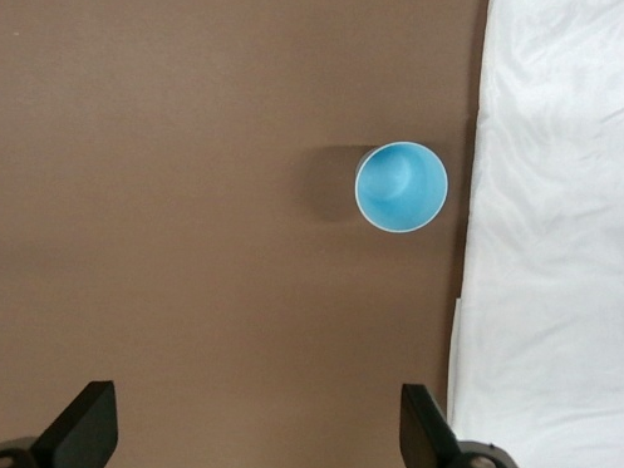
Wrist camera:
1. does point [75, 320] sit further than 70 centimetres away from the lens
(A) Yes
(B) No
(B)
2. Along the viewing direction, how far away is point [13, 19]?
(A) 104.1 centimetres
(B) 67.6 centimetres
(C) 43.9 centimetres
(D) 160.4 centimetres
(C)
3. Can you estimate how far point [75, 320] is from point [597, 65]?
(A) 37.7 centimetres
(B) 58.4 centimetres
(B)
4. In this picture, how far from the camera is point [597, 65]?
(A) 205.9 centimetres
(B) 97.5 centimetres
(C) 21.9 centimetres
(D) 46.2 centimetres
(D)
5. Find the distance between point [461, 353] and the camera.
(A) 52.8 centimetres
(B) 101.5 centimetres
(A)
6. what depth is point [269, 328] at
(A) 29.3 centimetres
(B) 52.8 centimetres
(B)
